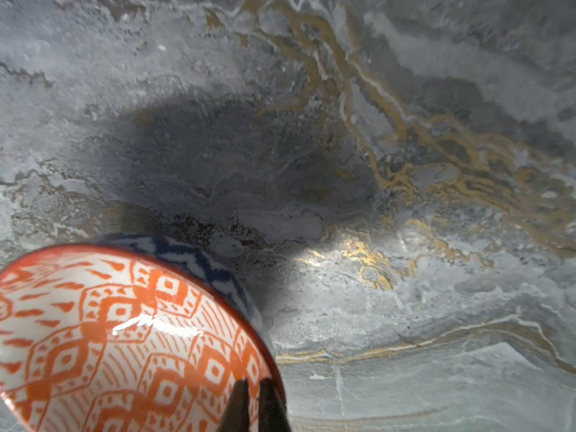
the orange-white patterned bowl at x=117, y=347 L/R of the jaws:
left
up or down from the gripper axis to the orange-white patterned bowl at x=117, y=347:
down
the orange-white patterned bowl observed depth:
0.15 m
